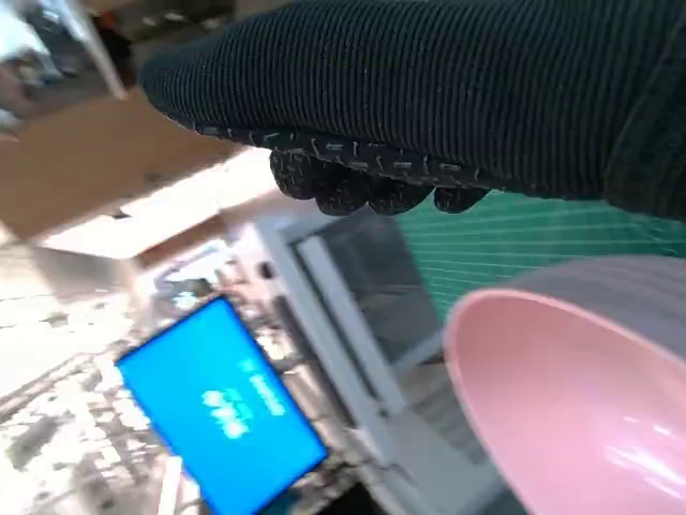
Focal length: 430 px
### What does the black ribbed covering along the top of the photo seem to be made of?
Knitted fabric

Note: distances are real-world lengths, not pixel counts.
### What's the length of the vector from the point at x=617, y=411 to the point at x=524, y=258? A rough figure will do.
0.14 m

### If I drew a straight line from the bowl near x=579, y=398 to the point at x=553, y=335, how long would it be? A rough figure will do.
0.04 m

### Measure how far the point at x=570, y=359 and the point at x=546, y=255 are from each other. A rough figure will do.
0.11 m

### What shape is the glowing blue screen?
Rectangular

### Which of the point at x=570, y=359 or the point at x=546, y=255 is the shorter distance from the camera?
The point at x=570, y=359

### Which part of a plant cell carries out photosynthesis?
Photosynthesis takes place in the chloroplasts.

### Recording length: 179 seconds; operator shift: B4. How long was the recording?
The recording was 179 seconds long.

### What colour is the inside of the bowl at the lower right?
The inside of the bowl is pink.

